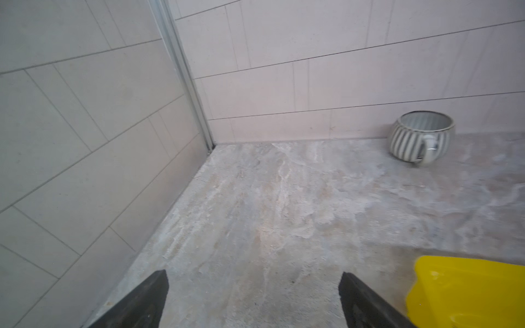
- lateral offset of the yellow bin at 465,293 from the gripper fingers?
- 196 millimeters right
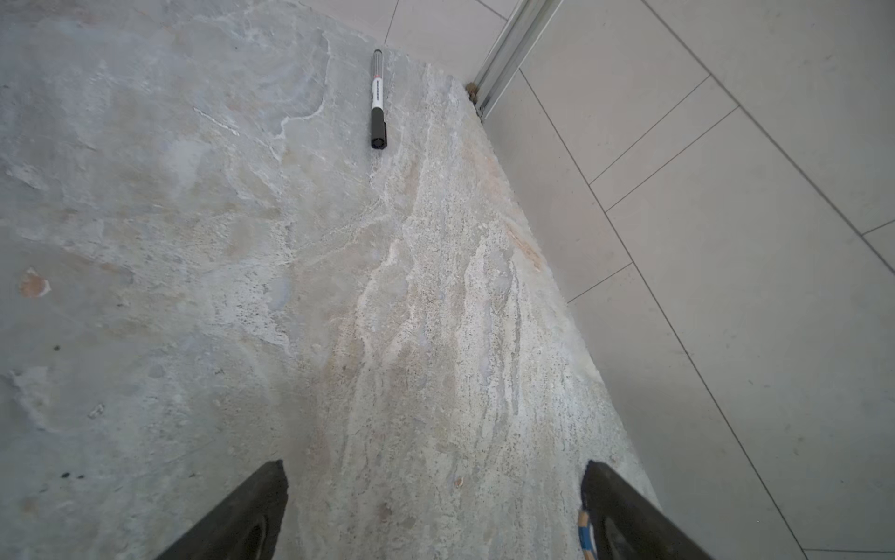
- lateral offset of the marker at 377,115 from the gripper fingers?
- 58 millimeters left
